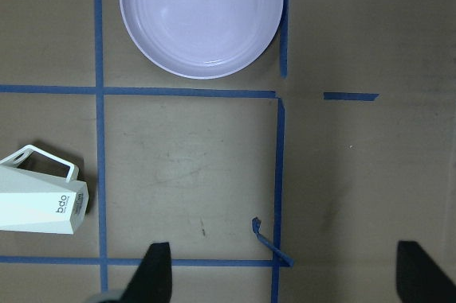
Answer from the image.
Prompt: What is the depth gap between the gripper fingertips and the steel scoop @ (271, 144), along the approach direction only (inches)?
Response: This photo doesn't show any steel scoop.

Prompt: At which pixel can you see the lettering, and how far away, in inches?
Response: (60, 202), 16.7 in

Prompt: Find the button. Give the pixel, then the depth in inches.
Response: I can't answer that: there isn't a button in the photo.

